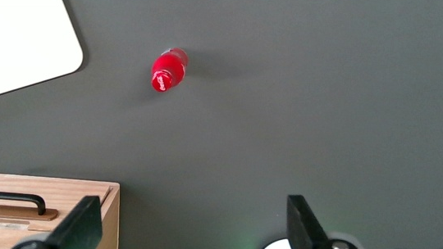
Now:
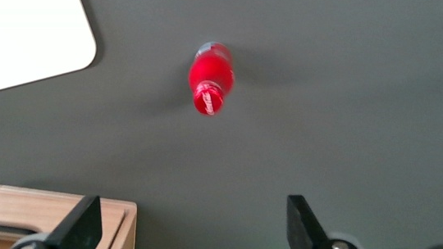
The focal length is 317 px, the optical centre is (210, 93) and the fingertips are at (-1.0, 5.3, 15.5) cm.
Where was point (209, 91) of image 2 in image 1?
[161, 75]
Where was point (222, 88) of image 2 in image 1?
[173, 74]
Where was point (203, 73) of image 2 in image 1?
[160, 64]
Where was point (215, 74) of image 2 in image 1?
[168, 65]
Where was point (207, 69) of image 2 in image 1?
[163, 62]
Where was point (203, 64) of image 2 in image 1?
[161, 59]
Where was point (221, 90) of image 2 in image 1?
[172, 75]
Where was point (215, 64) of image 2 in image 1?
[169, 59]
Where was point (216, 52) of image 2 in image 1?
[173, 52]
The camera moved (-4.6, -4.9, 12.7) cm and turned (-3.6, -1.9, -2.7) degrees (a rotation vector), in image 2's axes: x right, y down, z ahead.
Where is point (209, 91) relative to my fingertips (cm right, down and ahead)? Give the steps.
Same point in image 1: (161, 75)
Lens distortion: small
With the camera's turn undone = (161, 75) rotated by (3.6, 1.9, 2.7) degrees = (173, 53)
Parallax in y = 53 - 91 = -38 px
Pixels from centre = 53 - 93 = -40 px
Depth = (focal length * move down - pixels from centre * move ahead) / parallax = (317 * (-4.9) - (-40) * 12.7) / (-38) = (-1553.3 - (-508)) / (-38) = -1045.3 / (-38) = 27.5 cm
Right of the camera = (x - centre x) * depth / focal length = (209 - 210) * 27.5 / 317 = -0.1 cm
Down from the camera = (y - centre y) * depth / focal length = (91 - 93) * 27.5 / 317 = -0.2 cm
From the fingertips = (right, down, depth) - fingertips = (-0.1, -0.2, 27.5) - (-1.0, 5.3, 15.5) = (0.9, -5.5, 12.0) cm
If I closed now, would that point be between the fingertips? no
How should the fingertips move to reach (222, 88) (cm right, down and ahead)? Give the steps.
Same point in image 1: (173, 74)
Lens distortion: small
With the camera's turn undone = (173, 74) rotated by (3.6, 1.9, 2.7) degrees = (185, 53)
Parallax in x = 185 - 222 = -37 px
Pixels from centre = 185 - 210 = -25 px
Depth = (focal length * move right - pixels from centre * move ahead) / parallax = (317 * (-4.6) - (-25) * 12.7) / (-37) = (-1458.2 - (-317.5)) / (-37) = -1140.7 / (-37) = 30.8 cm
Right of the camera = (x - centre x) * depth / focal length = (222 - 210) * 30.8 / 317 = 1.2 cm
Down from the camera = (y - centre y) * depth / focal length = (88 - 93) * 30.8 / 317 = -0.5 cm
From the fingertips = (right, down, depth) - fingertips = (1.2, -0.5, 30.8) - (-1.0, 5.3, 15.5) = (2.2, -5.8, 15.3) cm
If I closed now, would that point be between the fingertips? no
